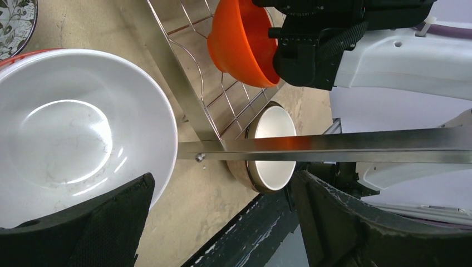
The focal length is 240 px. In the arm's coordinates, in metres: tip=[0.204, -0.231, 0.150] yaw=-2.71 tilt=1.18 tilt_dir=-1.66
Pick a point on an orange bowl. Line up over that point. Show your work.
Orange bowl: pixel (241, 47)
Where the gripper would land: (176, 173)
Error right in the image ≈ 0.051 m
Error up in the image ≈ 0.112 m
Image right, in the arm's axes = (cos(yaw), sin(yaw)) = (cos(-2.71), sin(-2.71)) = (-0.908, -0.418)
Image up, in the arm's axes = (-sin(yaw), cos(yaw)) = (0.418, -0.908)
Move = error right × image right + error up × image up = 0.051 × (-0.908, -0.418) + 0.112 × (0.418, -0.908) = (0.001, -0.123) m
Target = tip + move = (0.204, -0.231) + (0.001, -0.123) = (0.205, -0.354) m
Distance to move = √(0.001² + (-0.123)²) = 0.123 m
Lined up to begin with (within 0.02 m)? 0.123 ≥ 0.02, so no
